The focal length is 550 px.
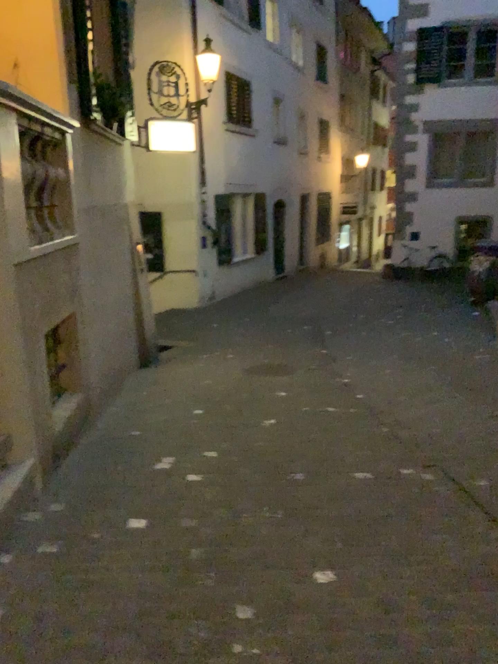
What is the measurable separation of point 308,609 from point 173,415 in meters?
2.78

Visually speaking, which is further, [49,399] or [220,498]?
[49,399]

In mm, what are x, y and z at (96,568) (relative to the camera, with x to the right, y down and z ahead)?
(-682, 1093, 2488)

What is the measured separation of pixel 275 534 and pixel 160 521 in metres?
0.61

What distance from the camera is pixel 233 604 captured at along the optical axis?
2244mm

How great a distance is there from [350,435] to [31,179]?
2.92 m

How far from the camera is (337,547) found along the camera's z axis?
2.69m

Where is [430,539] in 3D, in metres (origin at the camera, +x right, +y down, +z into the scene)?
(0.92, 1.08, 2.78)

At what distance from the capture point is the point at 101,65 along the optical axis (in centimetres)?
466

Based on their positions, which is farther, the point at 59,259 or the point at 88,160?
the point at 88,160

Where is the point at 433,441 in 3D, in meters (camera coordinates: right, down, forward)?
(1.43, 0.90, 4.27)

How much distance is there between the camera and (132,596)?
2.30 metres

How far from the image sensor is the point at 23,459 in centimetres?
304

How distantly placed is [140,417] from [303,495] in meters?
1.95

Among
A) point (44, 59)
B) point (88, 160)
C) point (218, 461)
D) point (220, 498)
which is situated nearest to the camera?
point (220, 498)

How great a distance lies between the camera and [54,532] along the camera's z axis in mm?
2795

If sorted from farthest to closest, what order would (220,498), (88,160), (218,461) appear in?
(88,160) > (218,461) > (220,498)

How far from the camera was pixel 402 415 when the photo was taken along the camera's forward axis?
4.88 meters

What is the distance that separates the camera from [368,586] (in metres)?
2.38

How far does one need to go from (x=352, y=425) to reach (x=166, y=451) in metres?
1.59

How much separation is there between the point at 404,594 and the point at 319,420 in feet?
7.96

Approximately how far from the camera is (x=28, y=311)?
10.1ft
